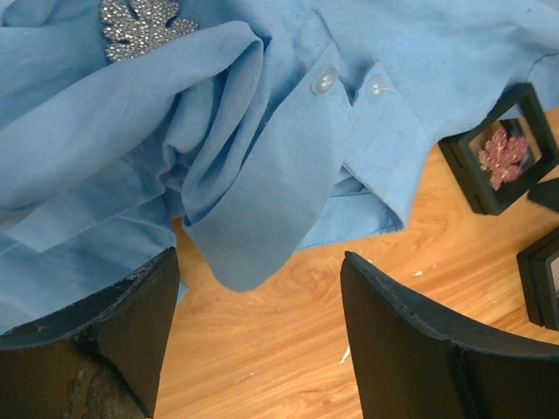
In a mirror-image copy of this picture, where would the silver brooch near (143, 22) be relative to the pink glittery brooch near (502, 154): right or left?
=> right
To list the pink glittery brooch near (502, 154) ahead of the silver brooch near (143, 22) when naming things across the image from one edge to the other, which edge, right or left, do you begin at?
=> right
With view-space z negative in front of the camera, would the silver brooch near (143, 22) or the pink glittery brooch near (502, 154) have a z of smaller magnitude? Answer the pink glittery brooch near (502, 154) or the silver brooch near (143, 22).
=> the silver brooch
